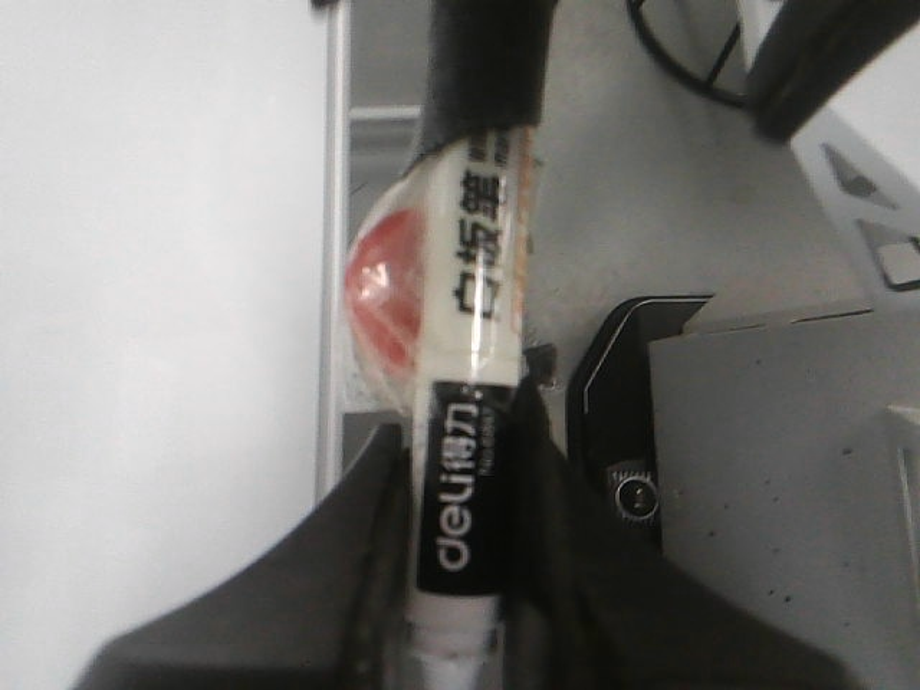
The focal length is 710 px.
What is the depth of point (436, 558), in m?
0.10
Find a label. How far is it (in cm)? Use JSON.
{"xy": [462, 531], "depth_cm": 9.9}
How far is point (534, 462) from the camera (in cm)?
9.7
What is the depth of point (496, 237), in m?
0.10
